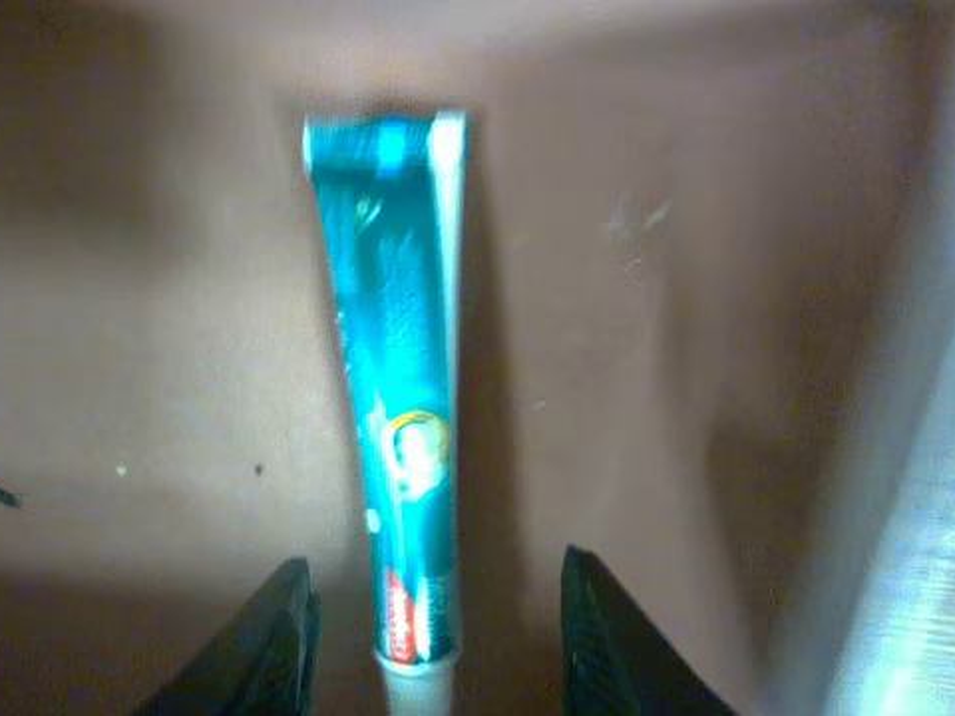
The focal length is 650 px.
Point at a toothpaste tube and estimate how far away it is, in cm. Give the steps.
Location: (384, 162)
Edge pixels: (384, 118), (384, 667)
Span in pixels = 667 − 118 = 549 px
True span ≈ 12.9 cm
Depth = focal length × true span ÷ span in pixels = 650 × 12.9 ÷ 549 = 15.3 cm
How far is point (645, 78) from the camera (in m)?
0.14
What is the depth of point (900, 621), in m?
0.17
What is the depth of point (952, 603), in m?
0.17
